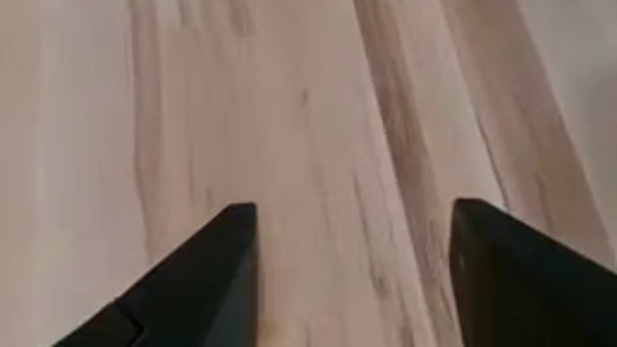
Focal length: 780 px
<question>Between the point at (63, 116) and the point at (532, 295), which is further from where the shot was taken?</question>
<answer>The point at (63, 116).</answer>
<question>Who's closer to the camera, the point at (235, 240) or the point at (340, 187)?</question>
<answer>The point at (235, 240).</answer>
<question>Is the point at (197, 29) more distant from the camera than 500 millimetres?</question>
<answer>No.</answer>
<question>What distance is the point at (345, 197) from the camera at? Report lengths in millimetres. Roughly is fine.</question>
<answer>289 millimetres.</answer>
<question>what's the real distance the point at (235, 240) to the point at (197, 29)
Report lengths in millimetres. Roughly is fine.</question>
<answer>228 millimetres.</answer>
